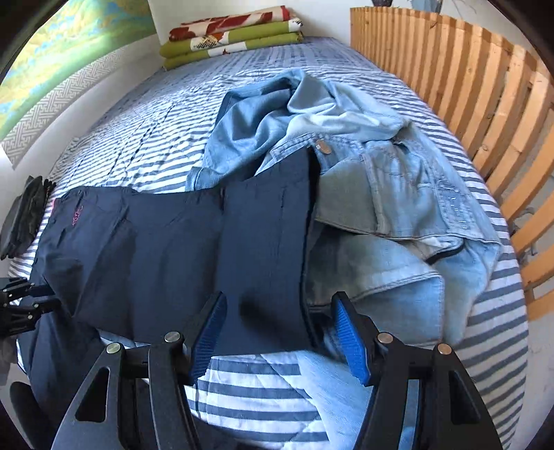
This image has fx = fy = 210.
From this vantage point, how far off is the surface at [375, 328]?
[A] 12.0 cm [B] 7.8 cm
Answer:
B
From this vantage point, how far off is the surface at [267, 421]?
[A] 53.9 cm [B] 25.8 cm [C] 12.3 cm [D] 113.0 cm
Answer:
C
From this vantage point, how far off is the surface at [382, 275]?
[A] 11.8 cm [B] 8.0 cm
Answer:
A
